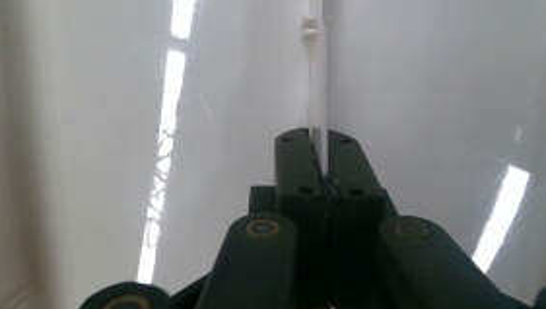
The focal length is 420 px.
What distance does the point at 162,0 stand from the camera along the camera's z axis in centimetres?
16.4

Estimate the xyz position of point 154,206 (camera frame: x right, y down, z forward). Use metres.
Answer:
(-0.049, 0.022, 0.177)

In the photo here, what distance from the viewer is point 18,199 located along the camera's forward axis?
6.92 inches

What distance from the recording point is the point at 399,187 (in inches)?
6.45

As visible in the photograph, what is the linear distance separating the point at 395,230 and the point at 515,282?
4.75 inches

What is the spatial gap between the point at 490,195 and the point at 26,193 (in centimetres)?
18.9

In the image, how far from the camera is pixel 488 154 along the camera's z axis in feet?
0.523

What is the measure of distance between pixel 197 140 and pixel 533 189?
13.4 centimetres

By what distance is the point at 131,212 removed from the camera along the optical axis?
0.178 m

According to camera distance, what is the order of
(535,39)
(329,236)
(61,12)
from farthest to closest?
(61,12) → (535,39) → (329,236)

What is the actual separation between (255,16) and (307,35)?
2.1 centimetres

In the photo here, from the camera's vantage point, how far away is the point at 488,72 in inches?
6.00

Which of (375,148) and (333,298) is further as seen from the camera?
(375,148)

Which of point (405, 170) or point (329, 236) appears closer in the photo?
point (329, 236)

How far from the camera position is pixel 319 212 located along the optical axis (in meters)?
0.087

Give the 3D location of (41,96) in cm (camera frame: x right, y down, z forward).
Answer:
(-9.3, -2.3, 17.4)

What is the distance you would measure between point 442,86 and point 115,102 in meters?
0.127

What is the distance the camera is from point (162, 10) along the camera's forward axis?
0.164 m

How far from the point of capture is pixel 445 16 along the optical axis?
14.9cm

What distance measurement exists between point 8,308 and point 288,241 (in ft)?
0.505

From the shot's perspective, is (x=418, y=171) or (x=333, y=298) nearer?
(x=333, y=298)

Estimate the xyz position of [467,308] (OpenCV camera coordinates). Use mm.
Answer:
(28, 23, 60)

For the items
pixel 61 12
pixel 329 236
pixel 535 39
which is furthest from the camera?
pixel 61 12
